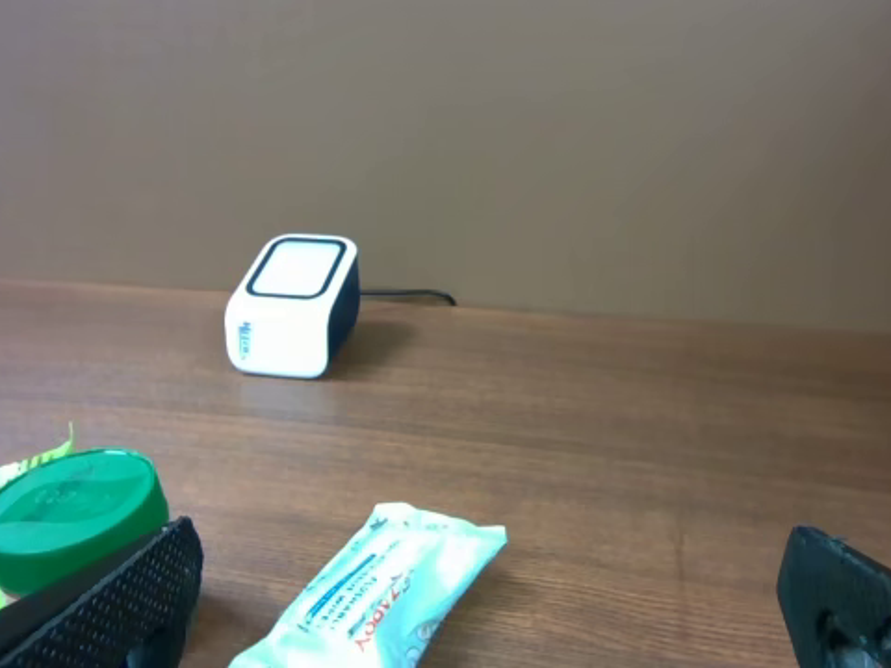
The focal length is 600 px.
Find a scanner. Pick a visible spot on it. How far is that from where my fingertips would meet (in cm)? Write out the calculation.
Where the fingertips would meet: at (488, 552), depth: about 9.5 cm
Scanner: at (290, 305), depth: about 49.0 cm
Ahead = object depth - fingertip depth = 49.0 - 9.5 = 39.5 cm
Right of the fingertips: about -16.2 cm
Down from the fingertips: about -5.6 cm
Distance = sqrt(ahead^2 + right^2 + down^2) = sqrt(39.5^2 + (-16.2)^2 + (-5.6)^2) = 43.1 cm
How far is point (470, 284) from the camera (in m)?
0.632
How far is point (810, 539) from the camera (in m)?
0.087
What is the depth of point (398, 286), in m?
0.644
